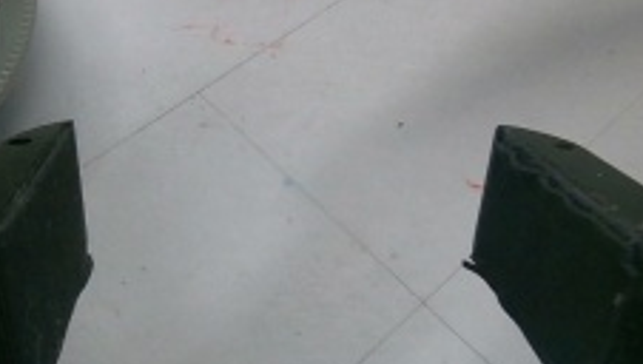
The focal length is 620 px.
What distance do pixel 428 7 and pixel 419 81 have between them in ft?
0.113

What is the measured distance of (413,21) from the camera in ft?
0.721

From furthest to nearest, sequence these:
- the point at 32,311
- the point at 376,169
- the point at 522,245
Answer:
the point at 376,169 > the point at 522,245 > the point at 32,311

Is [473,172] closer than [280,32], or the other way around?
[473,172]

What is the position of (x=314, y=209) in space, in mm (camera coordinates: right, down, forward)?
(-2, 8, 176)

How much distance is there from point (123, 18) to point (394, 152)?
0.102m

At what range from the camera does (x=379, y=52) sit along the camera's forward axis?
8.28 inches

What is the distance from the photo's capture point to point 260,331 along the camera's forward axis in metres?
0.155

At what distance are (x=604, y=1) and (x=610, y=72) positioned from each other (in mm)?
34

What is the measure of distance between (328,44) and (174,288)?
0.324 ft

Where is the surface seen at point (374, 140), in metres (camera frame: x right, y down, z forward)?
(0.015, -0.012, 0.191)

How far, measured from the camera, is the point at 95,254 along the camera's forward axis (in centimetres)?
16.0

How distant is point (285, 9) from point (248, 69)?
3.0 cm

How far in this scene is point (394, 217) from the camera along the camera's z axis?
0.581 ft

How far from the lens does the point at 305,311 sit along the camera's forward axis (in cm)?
15.9

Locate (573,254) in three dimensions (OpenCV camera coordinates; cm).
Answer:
(3.4, 1.0, 8.8)

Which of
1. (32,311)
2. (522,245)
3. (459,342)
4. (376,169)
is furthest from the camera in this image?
(376,169)

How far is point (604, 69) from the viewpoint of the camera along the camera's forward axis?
21.7 cm

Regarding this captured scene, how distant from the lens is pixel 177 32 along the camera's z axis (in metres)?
0.206

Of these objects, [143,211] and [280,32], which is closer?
[143,211]

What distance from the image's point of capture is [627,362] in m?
0.082

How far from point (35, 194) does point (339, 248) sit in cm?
9.9

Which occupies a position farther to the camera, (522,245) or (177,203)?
(177,203)
